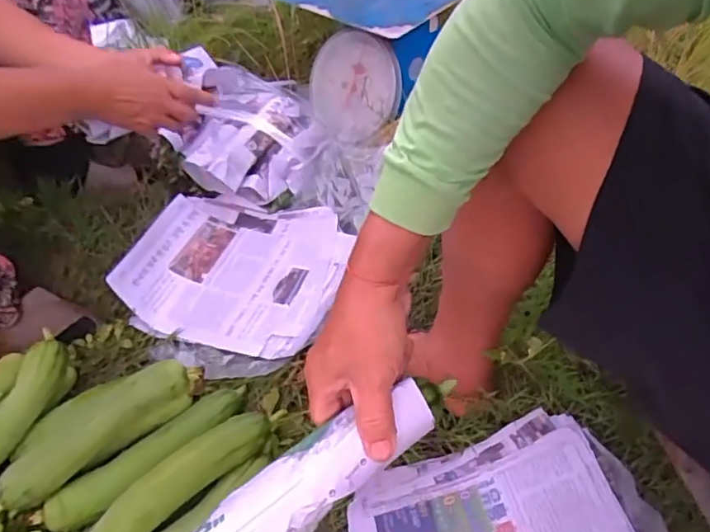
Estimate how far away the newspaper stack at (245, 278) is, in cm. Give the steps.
Opposite edges: (105, 278), (342, 276)
Physical size ≈ 35.6 cm
Apparent size = √((342 − 105)² + (278 − 276)²) = 237 px
Focal length ≈ 570 px
Distance from the camera = focal length × physical size ÷ apparent size = 570 × 35.6 ÷ 237 = 85.6 cm
